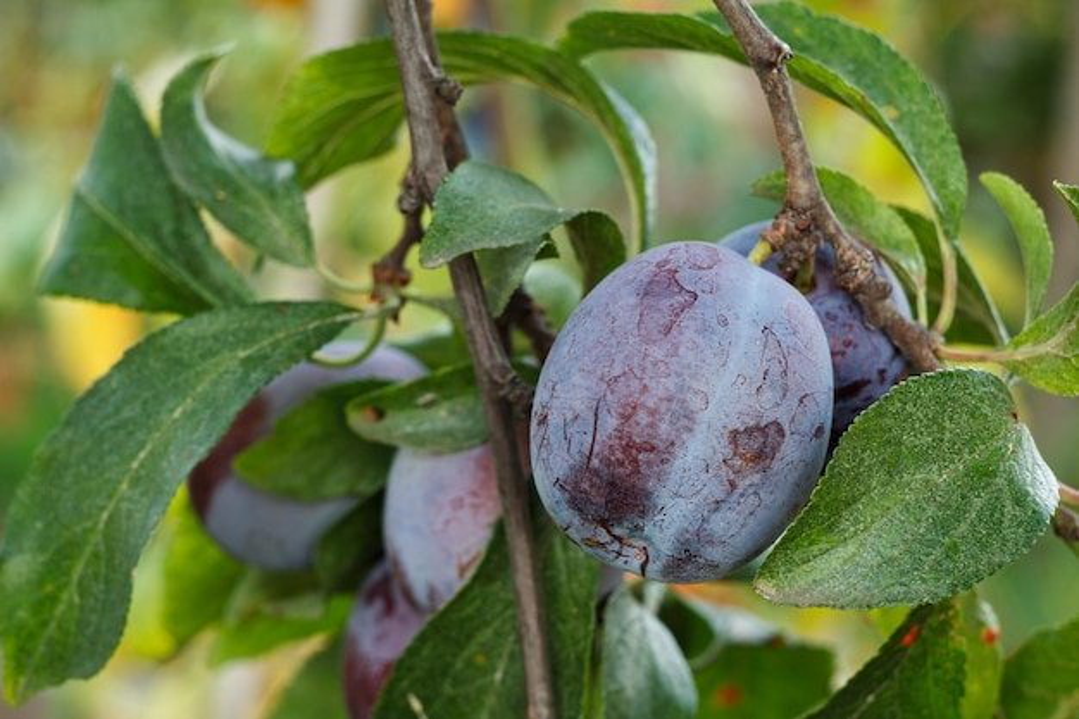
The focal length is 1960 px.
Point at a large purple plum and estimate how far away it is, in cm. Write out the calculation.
Pixel: (683, 414)
Endpoints: (628, 569), (738, 256)
Apparent span = √((738 - 628)² + (569 - 256)²) = 332 px
Physical span ≈ 4.4 cm
Distance from the camera = focal length · physical span / apparent span = 1960 · 4.4 / 332 = 26.0 cm
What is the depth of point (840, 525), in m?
0.252
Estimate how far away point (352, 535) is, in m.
0.356
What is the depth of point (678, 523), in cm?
25.8
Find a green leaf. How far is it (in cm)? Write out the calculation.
Pixel: (373, 106)
Endpoints: (283, 99), (645, 126)
Apparent span = √((645 - 283)² + (126 - 99)²) = 363 px
Physical span ≈ 6.5 cm
Distance from the camera = focal length · physical span / apparent span = 1960 · 6.5 / 363 = 35.1 cm
